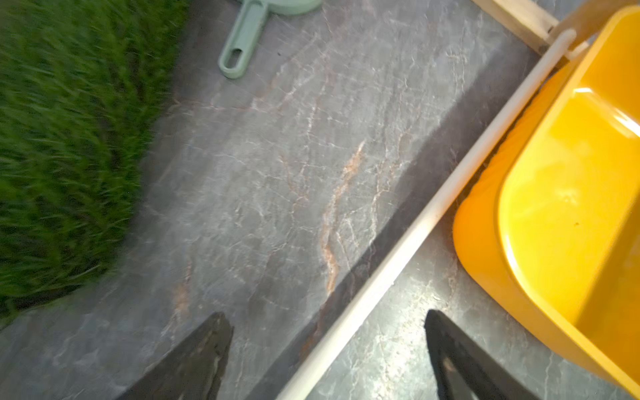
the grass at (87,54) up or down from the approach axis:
up
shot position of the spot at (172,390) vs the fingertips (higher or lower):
lower
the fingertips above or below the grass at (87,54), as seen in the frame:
below
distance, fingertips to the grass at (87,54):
21.4 cm
